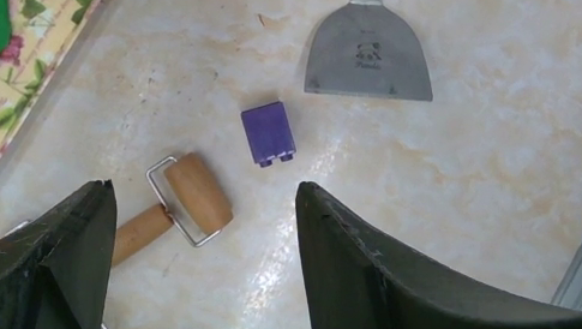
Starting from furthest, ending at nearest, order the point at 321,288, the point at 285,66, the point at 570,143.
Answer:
the point at 570,143, the point at 285,66, the point at 321,288

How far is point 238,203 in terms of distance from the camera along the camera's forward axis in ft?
1.37

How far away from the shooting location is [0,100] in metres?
0.39

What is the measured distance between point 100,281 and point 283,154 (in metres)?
0.26

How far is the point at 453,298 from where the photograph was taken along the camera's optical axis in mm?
76

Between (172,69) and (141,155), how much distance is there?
0.07 meters

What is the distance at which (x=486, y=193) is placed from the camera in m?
0.43

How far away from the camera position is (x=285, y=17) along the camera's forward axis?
0.40 meters

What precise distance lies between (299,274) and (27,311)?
360 mm

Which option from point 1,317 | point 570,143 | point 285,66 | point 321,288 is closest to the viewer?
point 1,317

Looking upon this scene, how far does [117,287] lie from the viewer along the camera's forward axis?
0.42 meters

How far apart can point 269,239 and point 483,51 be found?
22.1 centimetres

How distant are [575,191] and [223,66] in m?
0.29

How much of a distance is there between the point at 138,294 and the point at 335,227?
1.154ft

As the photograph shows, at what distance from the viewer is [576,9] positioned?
0.42m

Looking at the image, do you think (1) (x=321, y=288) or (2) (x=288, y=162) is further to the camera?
(2) (x=288, y=162)

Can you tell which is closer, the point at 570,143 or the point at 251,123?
the point at 251,123

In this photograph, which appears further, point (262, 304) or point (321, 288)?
point (262, 304)

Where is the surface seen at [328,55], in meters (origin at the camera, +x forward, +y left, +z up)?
(0.384, -0.026, 0.080)

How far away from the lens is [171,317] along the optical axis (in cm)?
42.5

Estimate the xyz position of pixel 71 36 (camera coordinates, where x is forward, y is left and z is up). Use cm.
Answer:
(38.4, 17.4, 10.1)

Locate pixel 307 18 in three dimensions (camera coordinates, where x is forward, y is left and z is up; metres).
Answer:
(0.401, -0.012, 0.113)

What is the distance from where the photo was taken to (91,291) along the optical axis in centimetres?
11.9
